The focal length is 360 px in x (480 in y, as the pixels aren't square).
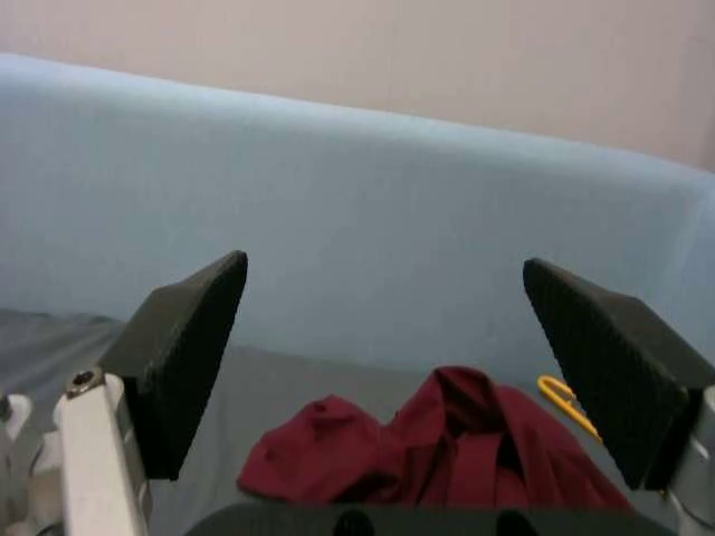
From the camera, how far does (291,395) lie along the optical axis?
22.33 inches

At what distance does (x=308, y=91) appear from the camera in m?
0.748

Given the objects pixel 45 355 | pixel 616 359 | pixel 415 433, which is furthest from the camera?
pixel 45 355

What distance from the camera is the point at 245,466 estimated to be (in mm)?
435

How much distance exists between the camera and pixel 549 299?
11.1 centimetres

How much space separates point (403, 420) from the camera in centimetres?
41.0

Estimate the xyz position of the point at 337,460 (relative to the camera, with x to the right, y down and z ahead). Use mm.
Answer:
(-16, 158, 402)

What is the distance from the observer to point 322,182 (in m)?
0.596

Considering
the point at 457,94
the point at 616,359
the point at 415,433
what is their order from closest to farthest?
the point at 616,359 < the point at 415,433 < the point at 457,94

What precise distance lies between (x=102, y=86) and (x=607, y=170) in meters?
0.833

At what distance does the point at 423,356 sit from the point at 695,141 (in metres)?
0.701

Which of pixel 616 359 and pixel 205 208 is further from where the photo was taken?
pixel 205 208

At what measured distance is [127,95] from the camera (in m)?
0.582

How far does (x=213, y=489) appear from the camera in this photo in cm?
41.3

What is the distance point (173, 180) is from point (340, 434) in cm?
41.6

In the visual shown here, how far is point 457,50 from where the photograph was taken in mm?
731

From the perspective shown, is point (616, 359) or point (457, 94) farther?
point (457, 94)

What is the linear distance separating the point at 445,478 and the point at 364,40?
0.625 meters

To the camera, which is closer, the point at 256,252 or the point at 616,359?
the point at 616,359

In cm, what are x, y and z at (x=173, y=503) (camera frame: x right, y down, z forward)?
(-19.4, 18.9, 39.2)

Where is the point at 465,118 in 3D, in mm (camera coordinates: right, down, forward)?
(239, -240, 762)

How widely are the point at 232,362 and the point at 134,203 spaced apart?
0.257m

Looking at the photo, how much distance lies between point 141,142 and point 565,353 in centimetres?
65.0
